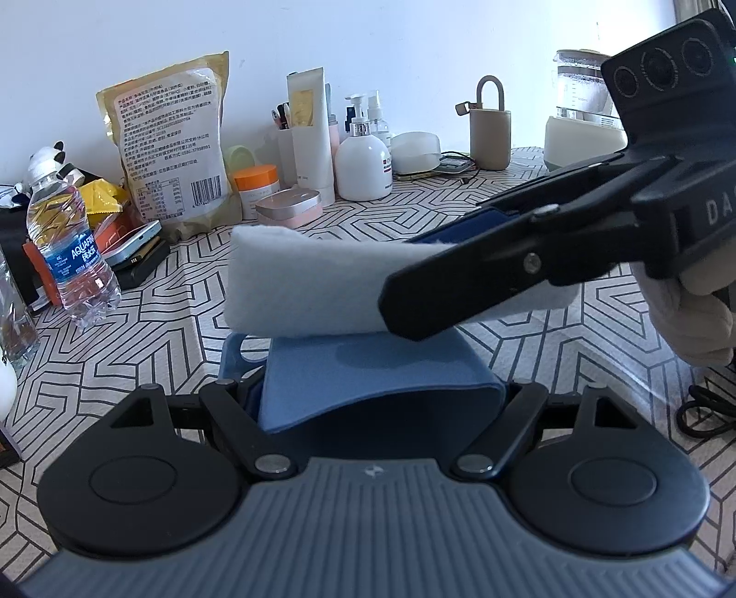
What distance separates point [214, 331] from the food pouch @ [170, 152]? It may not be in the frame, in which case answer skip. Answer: 23.9 cm.
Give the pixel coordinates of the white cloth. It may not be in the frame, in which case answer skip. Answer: [299, 285]
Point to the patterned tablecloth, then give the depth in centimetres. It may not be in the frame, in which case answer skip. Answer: [152, 331], 23.5 cm
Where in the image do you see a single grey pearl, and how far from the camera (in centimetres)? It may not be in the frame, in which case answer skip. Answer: skip
